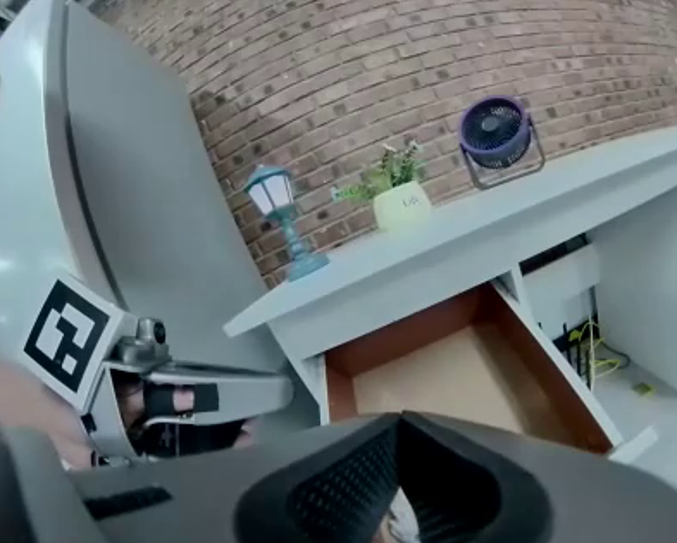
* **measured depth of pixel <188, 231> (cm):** 56
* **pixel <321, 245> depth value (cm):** 85
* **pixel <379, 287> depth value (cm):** 30
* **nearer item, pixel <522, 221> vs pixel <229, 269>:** pixel <522, 221>
